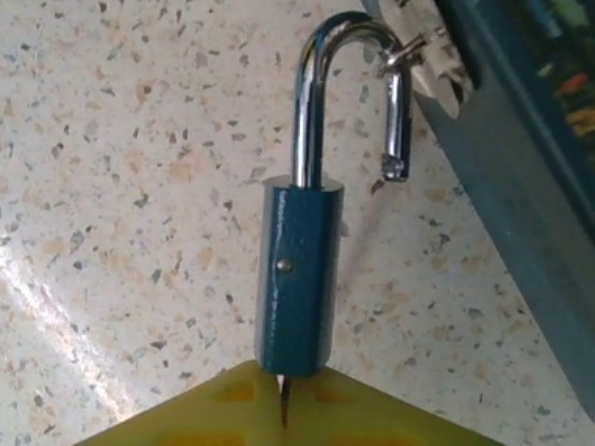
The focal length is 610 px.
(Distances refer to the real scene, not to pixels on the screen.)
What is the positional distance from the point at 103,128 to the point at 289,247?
79 mm

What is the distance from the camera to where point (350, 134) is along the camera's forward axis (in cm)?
13.3

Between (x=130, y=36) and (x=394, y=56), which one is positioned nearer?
(x=394, y=56)

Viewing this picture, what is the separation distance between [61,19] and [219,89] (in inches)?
1.69

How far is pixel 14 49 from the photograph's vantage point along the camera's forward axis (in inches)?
5.57

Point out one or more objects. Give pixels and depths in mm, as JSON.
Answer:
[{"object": "key", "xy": [283, 393], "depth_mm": 83}, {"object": "padlock", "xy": [299, 272], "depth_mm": 79}, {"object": "hasp", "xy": [419, 38], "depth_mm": 76}, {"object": "starry-night tin", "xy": [587, 22], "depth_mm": 55}]

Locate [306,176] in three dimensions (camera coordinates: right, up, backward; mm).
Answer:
(1, 6, -79)

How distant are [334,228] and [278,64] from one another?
0.07m

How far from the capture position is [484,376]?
0.429 feet

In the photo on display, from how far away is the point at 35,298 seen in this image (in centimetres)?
14.2

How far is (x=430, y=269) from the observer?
5.18 inches

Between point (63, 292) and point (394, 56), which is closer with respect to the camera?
point (394, 56)

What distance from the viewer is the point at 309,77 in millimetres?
77

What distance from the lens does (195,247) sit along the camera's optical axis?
0.451ft

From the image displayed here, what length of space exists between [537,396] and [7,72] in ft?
0.46

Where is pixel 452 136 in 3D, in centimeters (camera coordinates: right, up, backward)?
(2.8, 1.6, -10.9)

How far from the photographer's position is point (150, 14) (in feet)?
0.45
